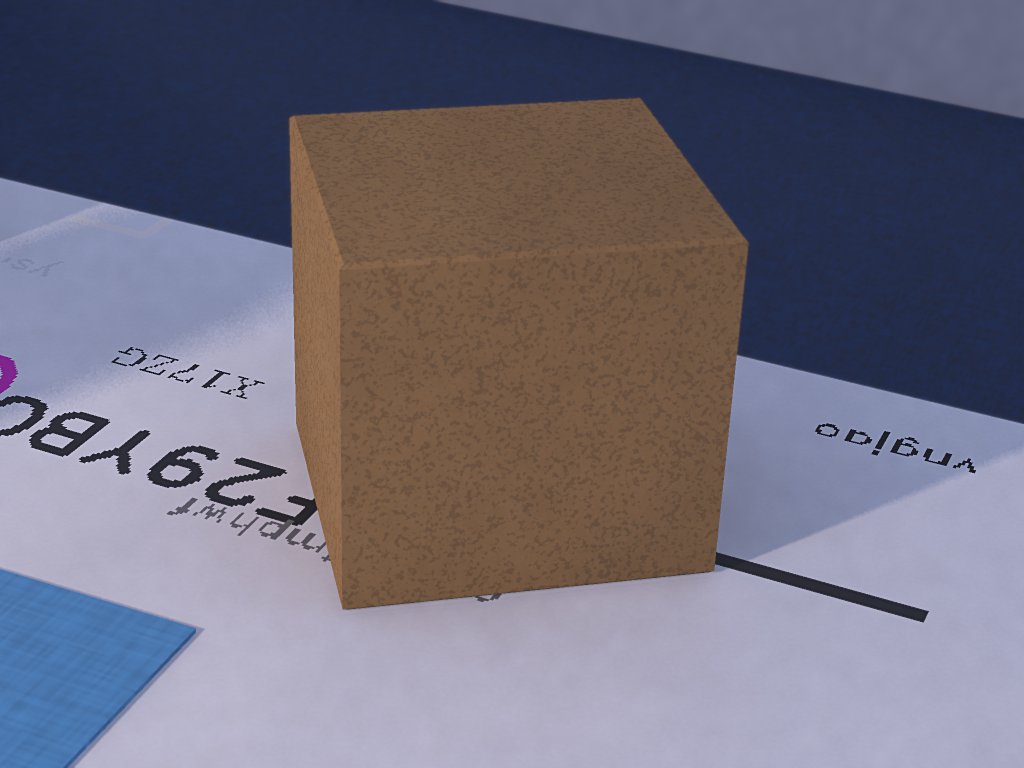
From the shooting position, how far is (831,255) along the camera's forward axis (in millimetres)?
2379

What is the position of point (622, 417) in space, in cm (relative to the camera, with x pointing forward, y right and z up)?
(34.3, 1.9, -0.6)

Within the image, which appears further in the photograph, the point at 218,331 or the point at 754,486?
the point at 218,331

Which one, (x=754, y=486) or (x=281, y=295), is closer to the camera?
(x=754, y=486)

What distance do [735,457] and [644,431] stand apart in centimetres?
6.0

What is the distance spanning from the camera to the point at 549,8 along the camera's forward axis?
120.28 inches

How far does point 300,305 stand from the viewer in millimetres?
379

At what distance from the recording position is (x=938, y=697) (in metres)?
0.336

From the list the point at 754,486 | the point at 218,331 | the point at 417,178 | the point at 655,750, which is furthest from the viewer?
the point at 218,331

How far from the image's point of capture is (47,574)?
0.358 metres

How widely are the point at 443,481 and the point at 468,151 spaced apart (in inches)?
2.44

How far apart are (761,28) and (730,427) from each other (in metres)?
2.576

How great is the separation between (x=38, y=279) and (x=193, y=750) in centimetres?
17.5

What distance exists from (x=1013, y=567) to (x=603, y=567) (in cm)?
7.9

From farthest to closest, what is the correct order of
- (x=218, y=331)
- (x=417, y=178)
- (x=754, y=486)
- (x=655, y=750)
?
1. (x=218, y=331)
2. (x=754, y=486)
3. (x=417, y=178)
4. (x=655, y=750)

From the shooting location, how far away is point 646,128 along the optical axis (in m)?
0.372

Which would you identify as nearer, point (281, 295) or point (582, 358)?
point (582, 358)

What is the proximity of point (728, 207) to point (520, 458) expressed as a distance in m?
2.177

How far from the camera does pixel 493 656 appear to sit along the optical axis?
342 mm

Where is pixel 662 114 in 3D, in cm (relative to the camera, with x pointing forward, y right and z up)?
(275.5, 21.0, 37.7)

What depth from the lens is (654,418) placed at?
34.5 cm

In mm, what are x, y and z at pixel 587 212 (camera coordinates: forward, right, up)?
(338, 13, 29)

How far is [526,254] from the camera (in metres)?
0.324
